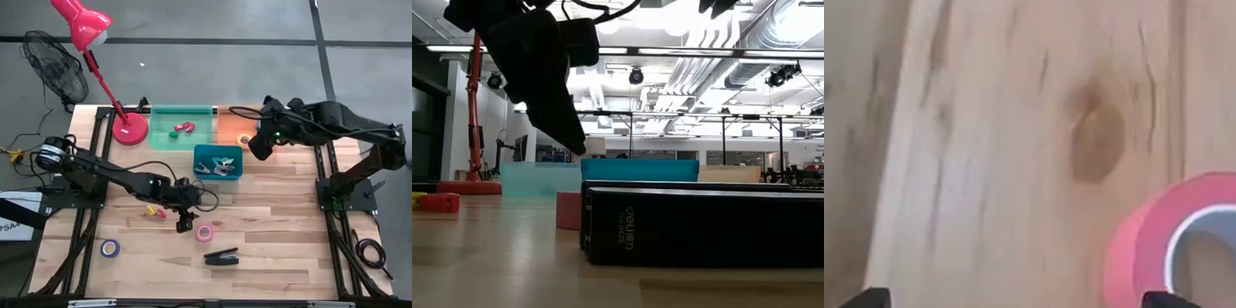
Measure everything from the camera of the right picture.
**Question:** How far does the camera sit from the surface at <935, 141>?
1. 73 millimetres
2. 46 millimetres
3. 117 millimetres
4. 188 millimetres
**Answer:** 4.

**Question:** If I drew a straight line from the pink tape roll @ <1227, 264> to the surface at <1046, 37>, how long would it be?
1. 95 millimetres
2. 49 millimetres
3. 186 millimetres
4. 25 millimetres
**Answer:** 1.

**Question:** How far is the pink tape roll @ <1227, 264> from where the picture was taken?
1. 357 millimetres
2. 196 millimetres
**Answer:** 2.

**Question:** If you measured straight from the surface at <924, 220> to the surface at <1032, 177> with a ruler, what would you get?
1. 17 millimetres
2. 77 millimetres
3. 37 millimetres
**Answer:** 3.

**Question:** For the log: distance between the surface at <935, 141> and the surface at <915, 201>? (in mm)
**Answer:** 21 millimetres

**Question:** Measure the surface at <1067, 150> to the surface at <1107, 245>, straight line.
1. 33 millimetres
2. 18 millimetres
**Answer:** 1.

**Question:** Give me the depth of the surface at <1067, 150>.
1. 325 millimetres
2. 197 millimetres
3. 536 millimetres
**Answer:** 2.

